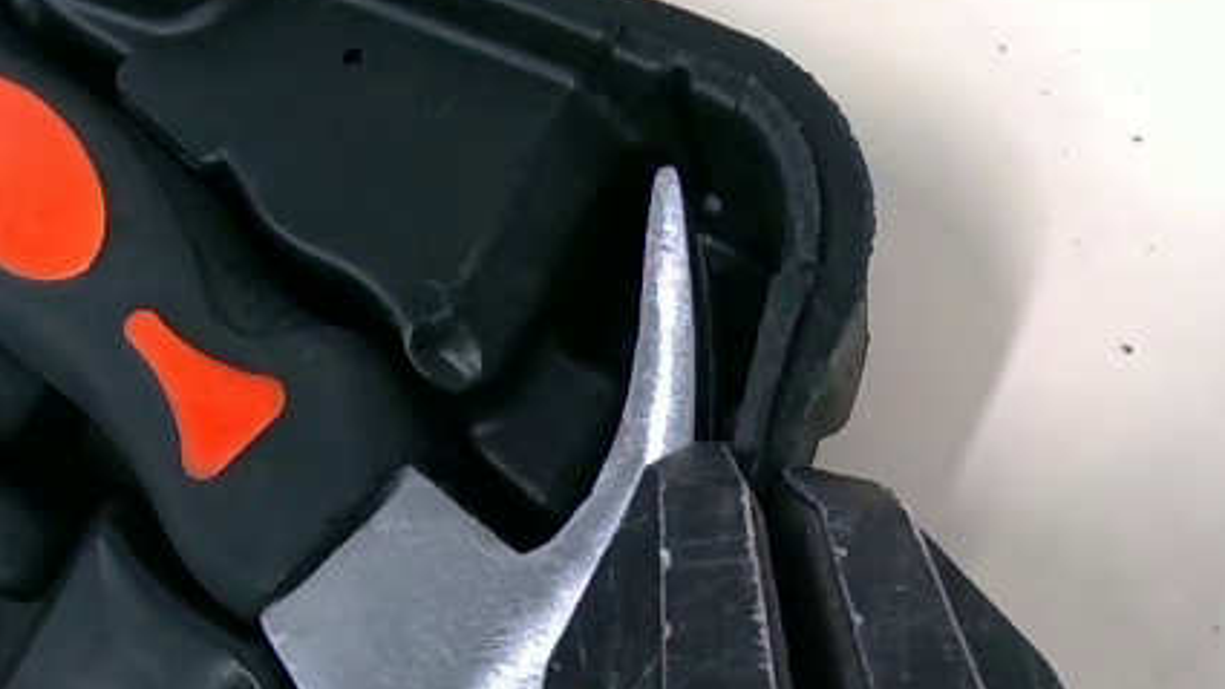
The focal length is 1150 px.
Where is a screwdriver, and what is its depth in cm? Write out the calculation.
Pixel: (263, 422)
Edges: (7, 347), (182, 171)
Size in pixels = sqrt((182 - 7)^2 + (347 - 171)^2) = 248 px
True size: about 2.9 cm
Distance from the camera = focal length * true size / size in pixels = 1150 * 2.9 / 248 = 13.4 cm
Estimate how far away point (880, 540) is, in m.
0.09
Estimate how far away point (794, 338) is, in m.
0.12
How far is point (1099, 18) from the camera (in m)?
0.14
